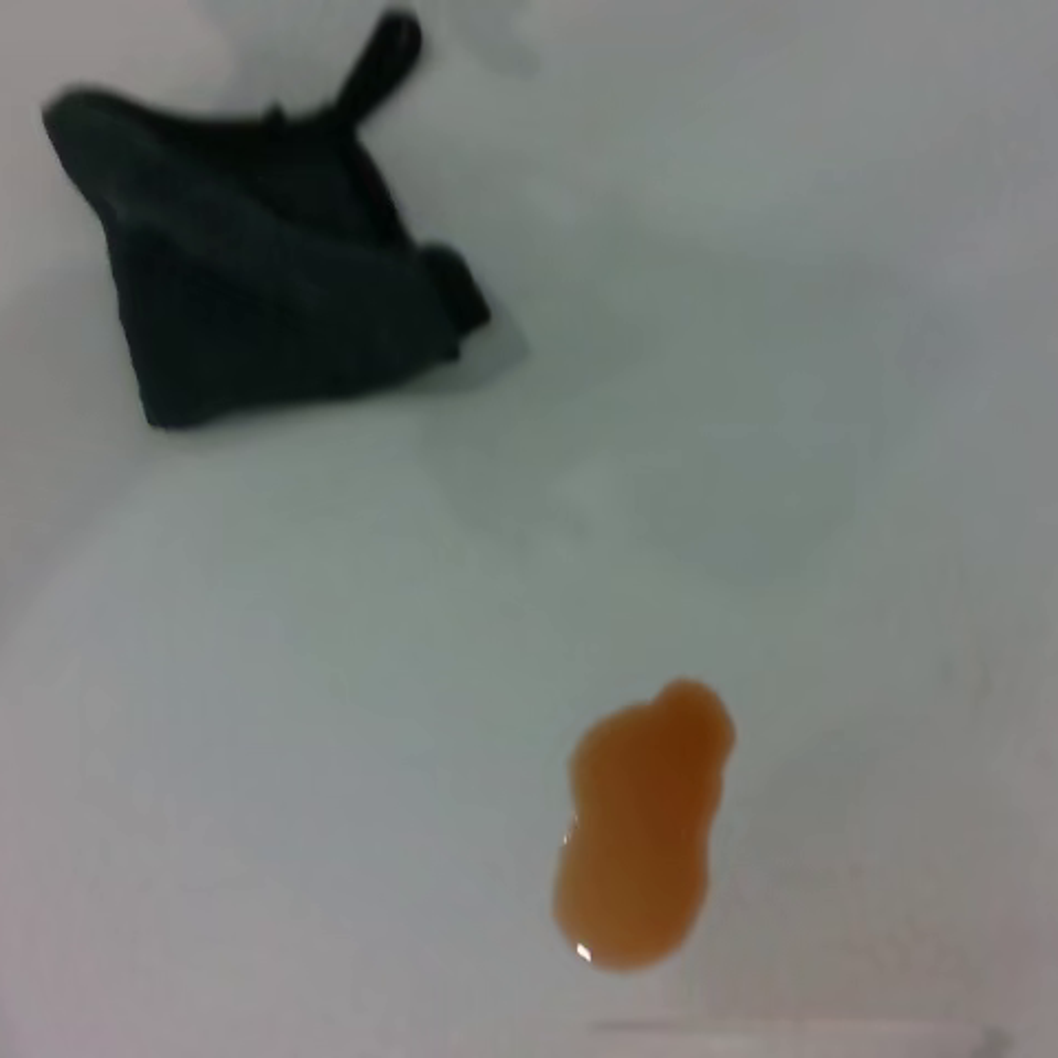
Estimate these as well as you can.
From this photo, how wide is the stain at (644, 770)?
3.2 centimetres.

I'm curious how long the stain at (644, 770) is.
6.8 centimetres.

